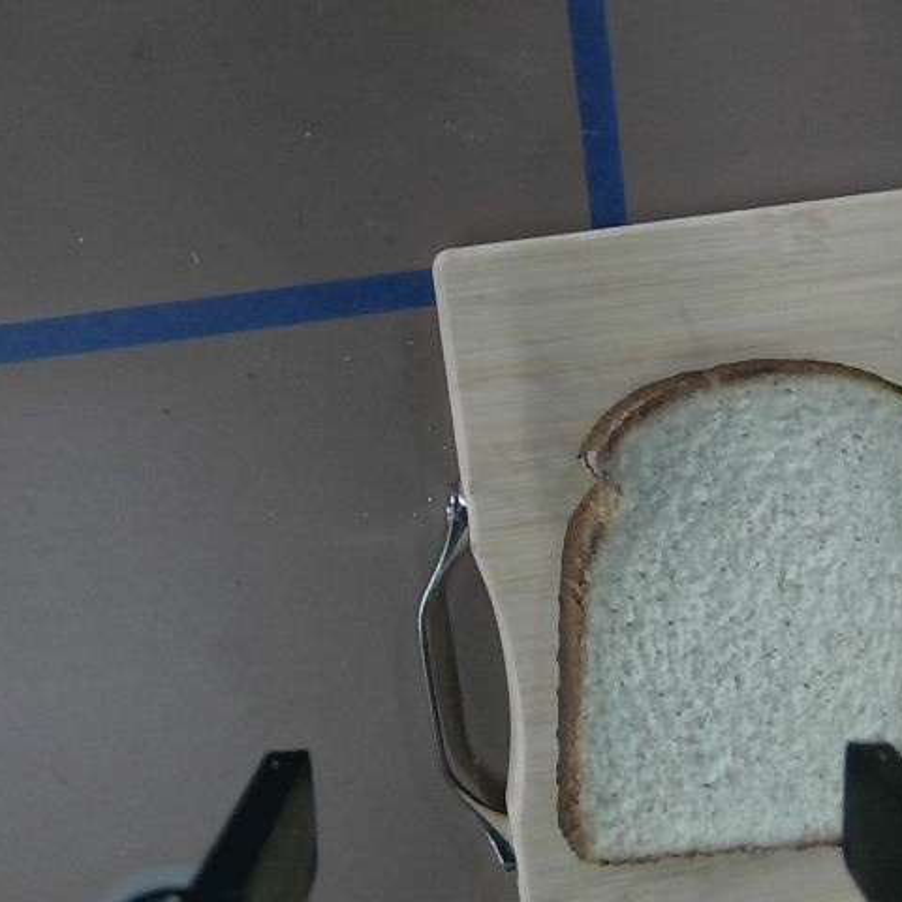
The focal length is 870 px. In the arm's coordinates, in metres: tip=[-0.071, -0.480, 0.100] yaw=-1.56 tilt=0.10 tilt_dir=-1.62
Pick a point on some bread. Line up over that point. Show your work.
Bread: at (760, 553)
Spot straight below the gripper: (523, 630)
Gap right in the picture: about 0.061 m
Gap up in the picture: about 0.021 m
Picture right, in the arm's axes = (cos(yaw), sin(yaw)) = (cos(-1.56), sin(-1.56)) = (0.011, -1.000)
Picture up, in the arm's axes = (-sin(yaw), cos(yaw)) = (1.000, 0.011)
Move = gap right * picture right + gap up * picture up = 0.061 * (0.011, -1.000) + 0.021 * (1.000, 0.011) = (0.022, -0.061) m
New position = tip + move = (-0.071, -0.480) + (0.022, -0.061) = (-0.049, -0.541) m
Length of the move = sqrt(0.022^2 + (-0.061)^2) = 0.065 m
Lined up already (within 0.02 m)? 0.065 >= 0.02, so no
